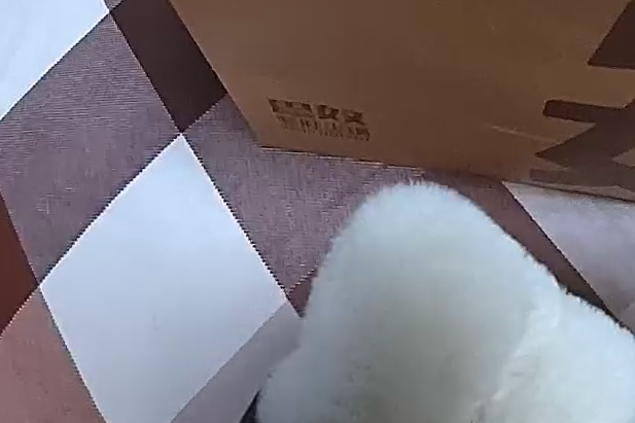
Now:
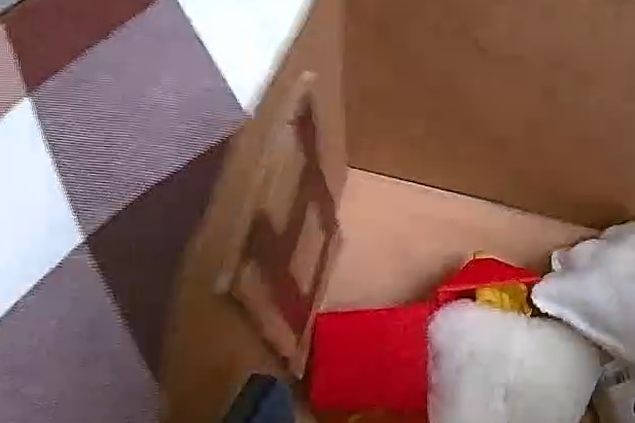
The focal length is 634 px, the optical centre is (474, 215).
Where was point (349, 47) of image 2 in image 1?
out of view
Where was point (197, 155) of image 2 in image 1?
out of view
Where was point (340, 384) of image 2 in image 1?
hidden
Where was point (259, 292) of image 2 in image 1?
out of view
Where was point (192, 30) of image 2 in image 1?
out of view
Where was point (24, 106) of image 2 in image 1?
out of view
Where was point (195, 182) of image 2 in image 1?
out of view
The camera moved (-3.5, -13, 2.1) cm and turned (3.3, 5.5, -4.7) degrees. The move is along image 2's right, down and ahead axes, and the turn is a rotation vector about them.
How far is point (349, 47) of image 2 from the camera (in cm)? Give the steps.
Same point in image 1: out of view, so can't triangulate
Estimated depth: about 20.4 cm
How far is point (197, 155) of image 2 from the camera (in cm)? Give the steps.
Same point in image 1: out of view, so can't triangulate
Estimated depth: about 29.7 cm
